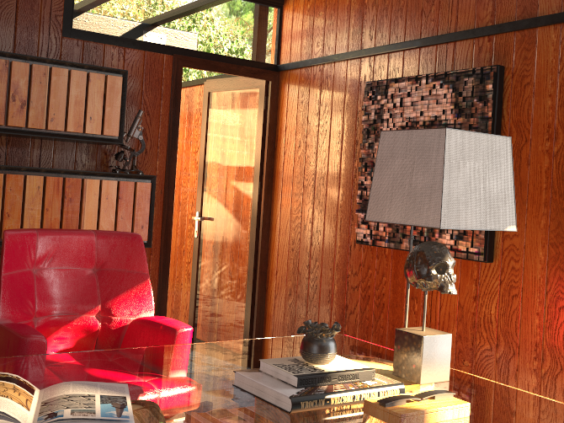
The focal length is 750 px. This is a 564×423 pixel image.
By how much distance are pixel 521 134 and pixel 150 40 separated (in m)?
2.24

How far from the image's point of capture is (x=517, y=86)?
3196 mm

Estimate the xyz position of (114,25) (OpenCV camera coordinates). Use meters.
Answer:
(-0.95, -1.05, 4.20)

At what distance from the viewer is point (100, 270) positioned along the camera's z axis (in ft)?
10.2

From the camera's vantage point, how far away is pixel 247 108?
4951 millimetres

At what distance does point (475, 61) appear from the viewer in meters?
3.40

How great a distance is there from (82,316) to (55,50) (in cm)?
166

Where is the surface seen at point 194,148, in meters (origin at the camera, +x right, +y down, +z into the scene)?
(-0.67, -0.48, 5.75)

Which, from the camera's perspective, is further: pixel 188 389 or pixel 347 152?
pixel 347 152

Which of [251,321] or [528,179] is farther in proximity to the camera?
[251,321]

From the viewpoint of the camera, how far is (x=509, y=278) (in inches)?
126

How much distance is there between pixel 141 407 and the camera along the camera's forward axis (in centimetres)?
181

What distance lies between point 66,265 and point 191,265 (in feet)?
8.78

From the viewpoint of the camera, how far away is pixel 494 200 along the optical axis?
2.11 m

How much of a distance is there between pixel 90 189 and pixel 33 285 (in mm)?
997

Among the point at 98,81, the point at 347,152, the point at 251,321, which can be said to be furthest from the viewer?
the point at 251,321

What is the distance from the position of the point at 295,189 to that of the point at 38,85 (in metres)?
1.65

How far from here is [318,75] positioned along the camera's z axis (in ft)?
14.5

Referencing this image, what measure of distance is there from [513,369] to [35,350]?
6.34 feet

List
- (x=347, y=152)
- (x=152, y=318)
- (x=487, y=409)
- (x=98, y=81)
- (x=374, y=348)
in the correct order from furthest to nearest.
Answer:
(x=347, y=152), (x=98, y=81), (x=152, y=318), (x=374, y=348), (x=487, y=409)

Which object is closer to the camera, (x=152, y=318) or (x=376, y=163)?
(x=376, y=163)

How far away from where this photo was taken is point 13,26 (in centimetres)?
389

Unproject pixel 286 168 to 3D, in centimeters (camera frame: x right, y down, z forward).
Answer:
(3, -27, 468)
